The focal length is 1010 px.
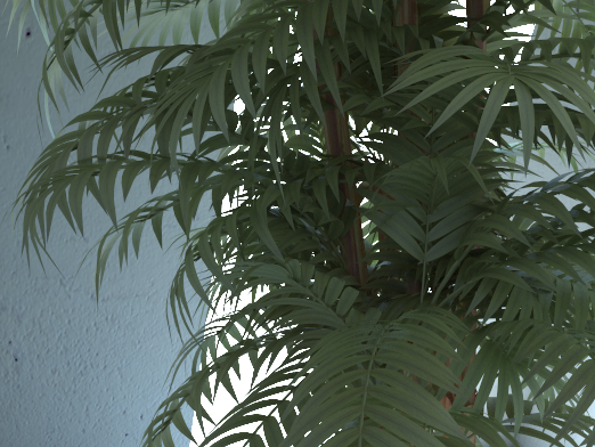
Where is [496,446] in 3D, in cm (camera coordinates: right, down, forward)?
(16, 18, 81)

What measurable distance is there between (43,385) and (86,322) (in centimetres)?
22

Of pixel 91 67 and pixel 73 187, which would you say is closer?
pixel 73 187

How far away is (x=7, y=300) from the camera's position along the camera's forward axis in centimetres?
231

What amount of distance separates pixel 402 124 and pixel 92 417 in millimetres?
1797

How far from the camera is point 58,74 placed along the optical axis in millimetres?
1161

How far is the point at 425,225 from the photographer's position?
1.05 m

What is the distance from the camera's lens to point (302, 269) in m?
0.93

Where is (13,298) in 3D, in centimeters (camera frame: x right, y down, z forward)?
(-63, 17, 231)

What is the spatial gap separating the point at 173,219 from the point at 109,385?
0.53 meters

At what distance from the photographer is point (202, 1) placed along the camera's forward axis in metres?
1.35

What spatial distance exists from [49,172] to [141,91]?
0.42 ft

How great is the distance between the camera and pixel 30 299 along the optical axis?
2328mm

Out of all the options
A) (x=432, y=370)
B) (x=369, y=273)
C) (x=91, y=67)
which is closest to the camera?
(x=432, y=370)

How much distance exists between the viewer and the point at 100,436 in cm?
268

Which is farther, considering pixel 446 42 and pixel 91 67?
pixel 91 67

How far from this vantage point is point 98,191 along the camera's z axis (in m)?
1.00

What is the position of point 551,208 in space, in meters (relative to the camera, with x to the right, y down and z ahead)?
(0.23, -0.01, 0.89)

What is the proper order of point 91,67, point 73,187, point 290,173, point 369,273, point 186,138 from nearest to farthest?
1. point 73,187
2. point 290,173
3. point 369,273
4. point 91,67
5. point 186,138

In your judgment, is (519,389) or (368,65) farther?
(368,65)

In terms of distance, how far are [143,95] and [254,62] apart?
201mm

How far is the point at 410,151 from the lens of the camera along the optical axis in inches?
41.2

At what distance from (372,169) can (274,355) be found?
260 mm
